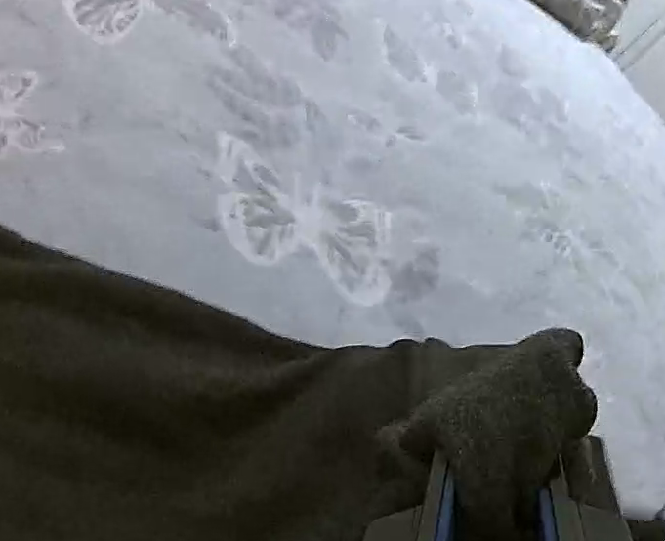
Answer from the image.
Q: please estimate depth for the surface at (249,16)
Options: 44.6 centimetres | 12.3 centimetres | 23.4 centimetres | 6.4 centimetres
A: 44.6 centimetres
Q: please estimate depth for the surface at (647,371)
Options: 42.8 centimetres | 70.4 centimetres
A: 42.8 centimetres
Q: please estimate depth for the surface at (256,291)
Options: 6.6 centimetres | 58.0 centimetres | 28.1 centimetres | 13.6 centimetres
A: 28.1 centimetres
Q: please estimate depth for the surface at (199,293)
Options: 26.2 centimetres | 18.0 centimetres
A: 26.2 centimetres
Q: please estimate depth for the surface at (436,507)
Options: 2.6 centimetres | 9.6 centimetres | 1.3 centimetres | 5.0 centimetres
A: 9.6 centimetres
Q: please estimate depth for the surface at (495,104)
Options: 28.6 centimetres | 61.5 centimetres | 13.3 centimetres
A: 61.5 centimetres
